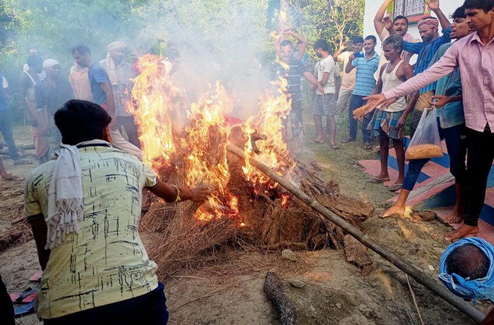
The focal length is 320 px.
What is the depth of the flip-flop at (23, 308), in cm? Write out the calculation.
Edge pixels: (14, 313), (34, 306)
True span ≈ 21.1 cm
Apparent span = √((34 − 14)² + (313 − 306)²) = 21 px
Depth = focal length × true span ÷ apparent span = 320 × 21.1 ÷ 21 = 321.5 cm
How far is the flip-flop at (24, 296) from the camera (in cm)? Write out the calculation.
Edge pixels: (11, 300), (37, 291)
True span ≈ 28.5 cm
Apparent span = √((37 − 11)² + (300 − 291)²) = 28 px
Depth = focal length × true span ÷ apparent span = 320 × 28.5 ÷ 28 = 325.7 cm
